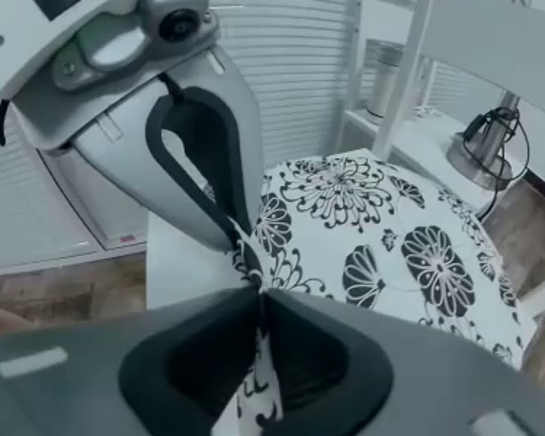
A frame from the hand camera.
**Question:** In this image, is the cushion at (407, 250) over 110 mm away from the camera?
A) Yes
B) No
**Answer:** A) Yes

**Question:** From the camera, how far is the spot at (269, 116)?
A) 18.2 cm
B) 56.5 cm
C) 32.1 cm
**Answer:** B) 56.5 cm

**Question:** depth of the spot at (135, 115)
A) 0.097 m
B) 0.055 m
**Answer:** A) 0.097 m

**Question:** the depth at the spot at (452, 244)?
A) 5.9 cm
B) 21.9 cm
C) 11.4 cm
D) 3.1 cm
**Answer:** B) 21.9 cm

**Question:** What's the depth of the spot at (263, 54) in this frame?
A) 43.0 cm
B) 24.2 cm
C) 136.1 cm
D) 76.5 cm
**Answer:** A) 43.0 cm

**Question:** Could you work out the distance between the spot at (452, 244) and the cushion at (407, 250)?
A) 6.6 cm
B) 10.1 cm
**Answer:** A) 6.6 cm

